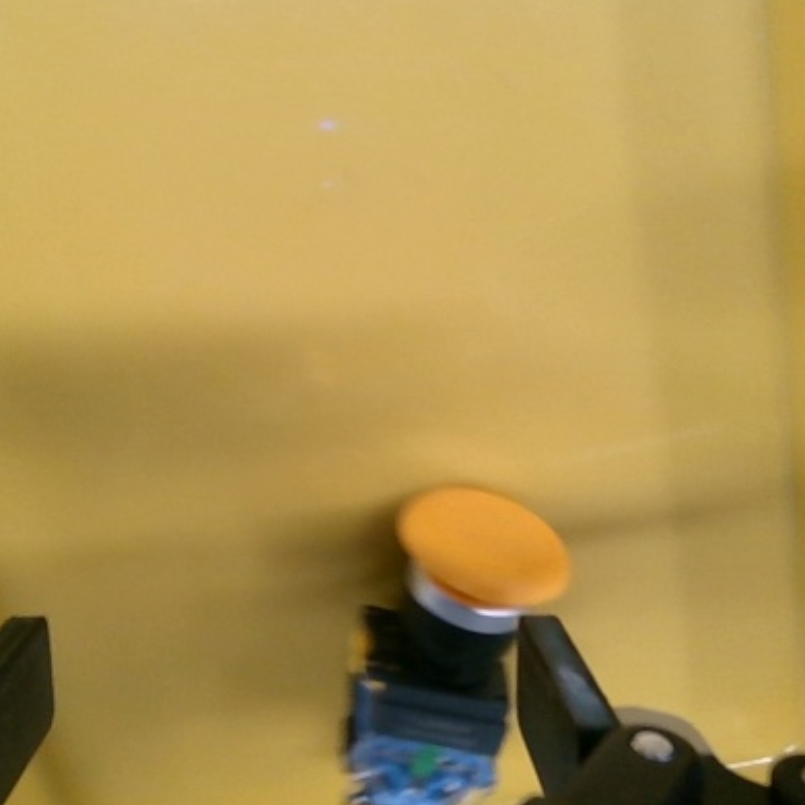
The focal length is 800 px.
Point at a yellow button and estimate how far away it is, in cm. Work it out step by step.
Pixel: (476, 544)
Endpoints: (404, 547), (563, 547)
Size in the image = 563 - 404 = 159 px
Real size ≈ 3.8 cm
Depth = focal length · real size / size in the image = 800 · 3.8 / 159 = 19.1 cm
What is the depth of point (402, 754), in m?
0.193
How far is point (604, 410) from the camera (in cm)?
19.5
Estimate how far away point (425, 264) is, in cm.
18.5
